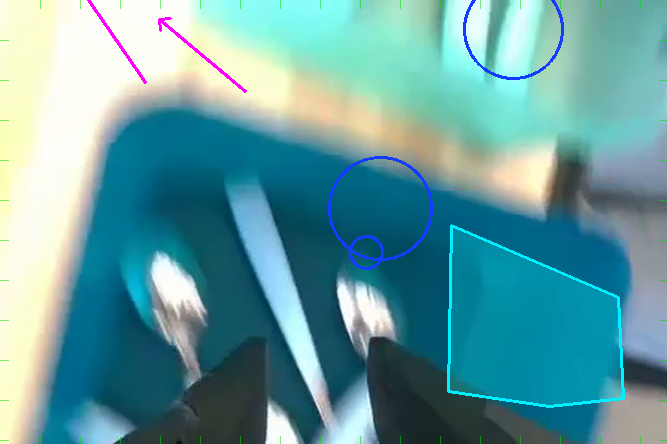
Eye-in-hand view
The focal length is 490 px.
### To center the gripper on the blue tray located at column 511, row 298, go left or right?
right

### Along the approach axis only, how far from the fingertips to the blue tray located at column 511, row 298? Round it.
0.10 m

